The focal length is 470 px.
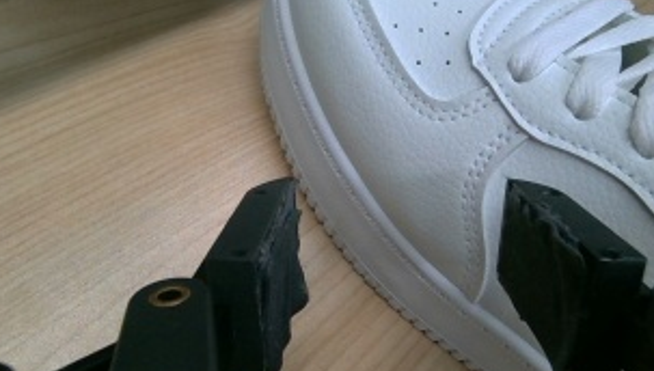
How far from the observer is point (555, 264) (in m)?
0.078

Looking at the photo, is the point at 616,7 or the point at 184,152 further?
the point at 184,152

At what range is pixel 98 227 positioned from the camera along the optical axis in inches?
5.41

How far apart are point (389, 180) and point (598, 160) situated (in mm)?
50

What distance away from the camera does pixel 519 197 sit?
0.298ft

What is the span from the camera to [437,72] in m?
0.121

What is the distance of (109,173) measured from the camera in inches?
5.71

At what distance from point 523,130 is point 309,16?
0.070 metres

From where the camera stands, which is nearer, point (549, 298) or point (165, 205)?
point (549, 298)

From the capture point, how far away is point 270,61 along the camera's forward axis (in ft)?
0.510

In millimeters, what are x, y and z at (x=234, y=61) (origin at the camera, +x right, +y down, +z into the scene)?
(-33, -45, 174)

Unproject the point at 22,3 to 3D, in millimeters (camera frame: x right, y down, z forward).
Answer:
(-100, -60, 163)

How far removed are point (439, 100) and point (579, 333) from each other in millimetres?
66

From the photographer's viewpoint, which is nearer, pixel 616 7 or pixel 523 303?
pixel 523 303

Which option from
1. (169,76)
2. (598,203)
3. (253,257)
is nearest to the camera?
(253,257)

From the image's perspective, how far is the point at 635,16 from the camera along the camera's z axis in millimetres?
121

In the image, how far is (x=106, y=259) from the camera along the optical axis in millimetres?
134

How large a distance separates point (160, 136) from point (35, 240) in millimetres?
46

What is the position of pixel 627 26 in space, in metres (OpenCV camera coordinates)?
(0.077, -0.041, 0.117)

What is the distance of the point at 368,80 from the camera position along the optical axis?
4.97 inches

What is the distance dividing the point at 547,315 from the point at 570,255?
0.014m

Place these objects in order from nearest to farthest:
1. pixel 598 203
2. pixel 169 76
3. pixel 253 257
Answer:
pixel 253 257, pixel 598 203, pixel 169 76
